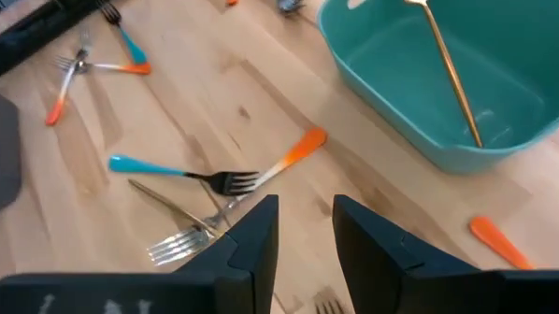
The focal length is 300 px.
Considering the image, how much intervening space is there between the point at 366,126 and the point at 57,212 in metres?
0.366

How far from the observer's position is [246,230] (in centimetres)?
7.5

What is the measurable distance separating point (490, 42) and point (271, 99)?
0.741 ft

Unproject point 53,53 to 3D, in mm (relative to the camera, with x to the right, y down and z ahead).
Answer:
(-368, -168, 496)

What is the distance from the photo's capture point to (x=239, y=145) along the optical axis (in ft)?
1.100

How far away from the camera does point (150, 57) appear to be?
433 millimetres

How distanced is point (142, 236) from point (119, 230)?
0.032 m

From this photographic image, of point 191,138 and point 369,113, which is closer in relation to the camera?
point 369,113

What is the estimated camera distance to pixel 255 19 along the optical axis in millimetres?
414

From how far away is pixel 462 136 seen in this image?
276 mm

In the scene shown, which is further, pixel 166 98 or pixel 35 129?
pixel 35 129

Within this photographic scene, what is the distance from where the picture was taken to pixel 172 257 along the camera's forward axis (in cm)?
29.9

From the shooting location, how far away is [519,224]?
0.239 meters

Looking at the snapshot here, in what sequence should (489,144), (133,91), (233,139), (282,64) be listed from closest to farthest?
(489,144)
(233,139)
(282,64)
(133,91)

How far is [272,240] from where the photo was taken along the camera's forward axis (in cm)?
7.8

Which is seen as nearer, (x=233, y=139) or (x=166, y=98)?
(x=233, y=139)

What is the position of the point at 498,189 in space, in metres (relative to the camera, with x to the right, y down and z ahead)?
(0.186, 0.027, 0.253)

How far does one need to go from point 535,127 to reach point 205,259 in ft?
1.028

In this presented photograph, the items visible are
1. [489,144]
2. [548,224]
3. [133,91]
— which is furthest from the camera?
[133,91]

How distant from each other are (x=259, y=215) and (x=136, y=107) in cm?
37.2

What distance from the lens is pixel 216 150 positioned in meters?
0.340

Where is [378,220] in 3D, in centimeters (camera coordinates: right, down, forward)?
(2.8, 1.8, 8.5)

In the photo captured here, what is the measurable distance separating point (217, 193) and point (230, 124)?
0.083 meters
